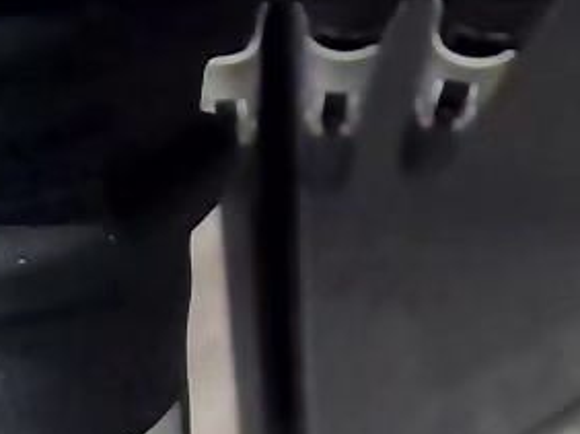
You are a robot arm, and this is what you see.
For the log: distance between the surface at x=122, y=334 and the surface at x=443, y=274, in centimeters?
It's about 33.0cm.
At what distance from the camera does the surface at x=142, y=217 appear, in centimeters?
The surface at x=142, y=217 sits about 6.3cm away.
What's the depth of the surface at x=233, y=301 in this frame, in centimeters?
It's 29.2cm away.
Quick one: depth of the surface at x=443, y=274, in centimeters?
About 37.6cm from the camera.
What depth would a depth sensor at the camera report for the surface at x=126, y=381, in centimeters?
That's 6.9cm.
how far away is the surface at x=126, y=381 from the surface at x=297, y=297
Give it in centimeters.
Roughly 24.7cm.
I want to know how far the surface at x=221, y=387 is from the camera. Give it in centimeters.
Somewhere near 29.7cm.
